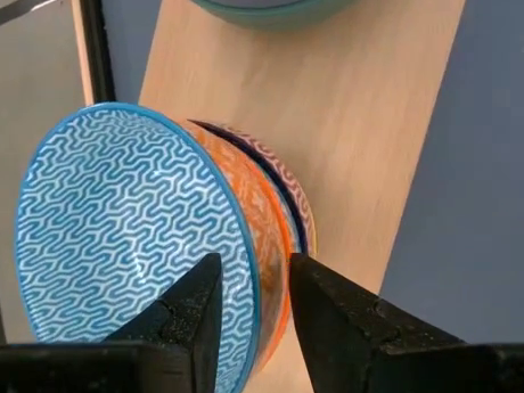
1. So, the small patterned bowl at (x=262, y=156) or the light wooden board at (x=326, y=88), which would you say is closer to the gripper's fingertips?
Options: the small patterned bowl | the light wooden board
the small patterned bowl
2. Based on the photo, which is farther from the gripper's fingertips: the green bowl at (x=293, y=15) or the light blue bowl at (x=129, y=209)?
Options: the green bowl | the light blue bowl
the green bowl
